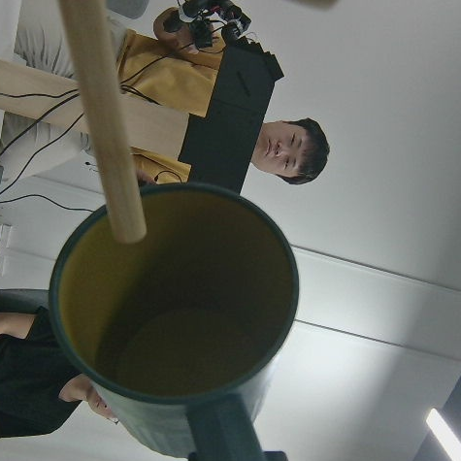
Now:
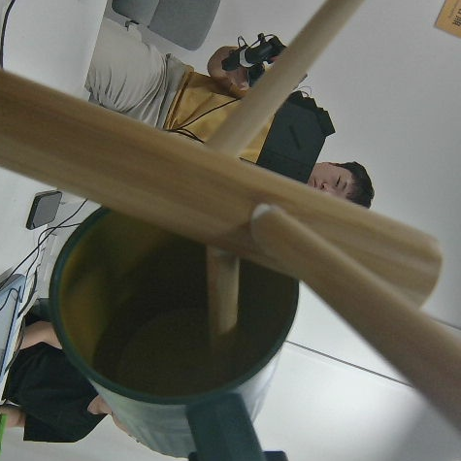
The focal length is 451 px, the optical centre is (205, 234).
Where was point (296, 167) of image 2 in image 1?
[248, 116]
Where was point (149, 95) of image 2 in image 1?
hidden
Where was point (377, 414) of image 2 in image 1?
[351, 373]
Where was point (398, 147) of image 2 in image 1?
[351, 105]
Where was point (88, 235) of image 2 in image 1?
on the gripper
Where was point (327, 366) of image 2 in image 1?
[299, 331]
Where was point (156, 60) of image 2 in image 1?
hidden
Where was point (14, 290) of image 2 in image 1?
out of view
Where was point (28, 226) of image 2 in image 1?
out of view
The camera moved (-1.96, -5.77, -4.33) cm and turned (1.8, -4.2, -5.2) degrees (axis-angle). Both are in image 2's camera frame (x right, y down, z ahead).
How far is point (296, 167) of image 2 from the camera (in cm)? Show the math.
Same point in image 1: (248, 116)
Lens distortion: small
Corrected for the turn = (248, 116) rotated by (-1.8, 4.2, 5.2) degrees = (291, 136)
Disparity in y = 136 - 167 = -31 px
Pixels from centre = 136 - 234 = -98 px
Depth = (focal length * move down - pixels from centre * move ahead) / disparity = (451 * (-5.77) - (-98) * (-4.33)) / (-31) = (-2602.27 - 424.34) / (-31) = -3026.61 / (-31) = 97.6 cm
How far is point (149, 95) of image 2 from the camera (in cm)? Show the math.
Same point in image 1: hidden, so can't triangulate
Estimated depth: about 136.8 cm
